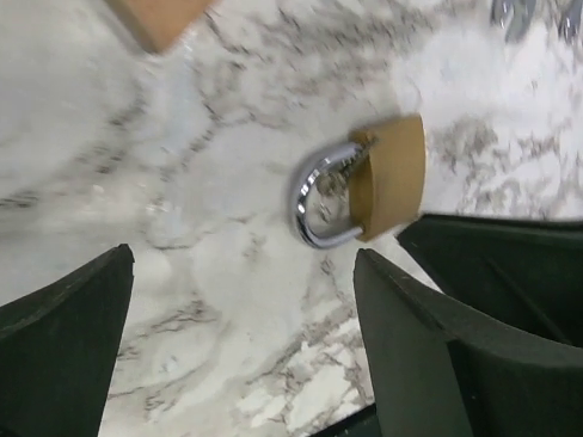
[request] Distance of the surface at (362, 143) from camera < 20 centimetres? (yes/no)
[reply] no
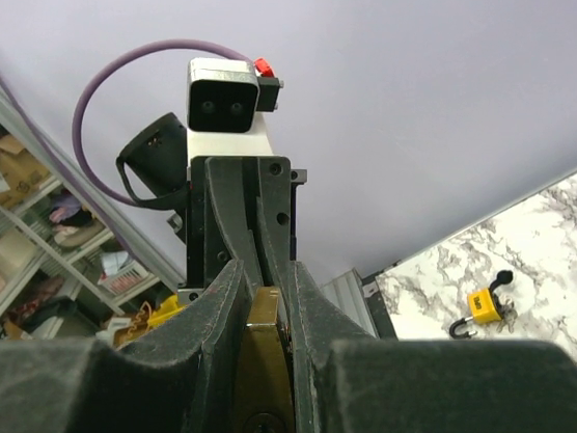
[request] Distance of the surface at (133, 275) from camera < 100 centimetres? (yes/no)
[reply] no
